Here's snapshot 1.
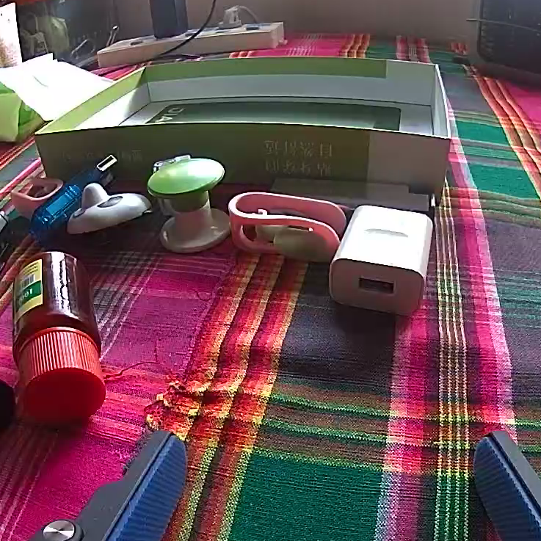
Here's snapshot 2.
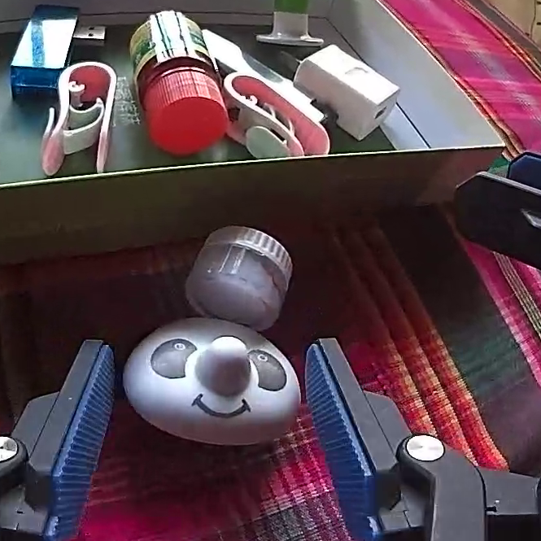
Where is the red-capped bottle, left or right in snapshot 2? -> left
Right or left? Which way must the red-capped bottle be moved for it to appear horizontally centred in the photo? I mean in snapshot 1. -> right
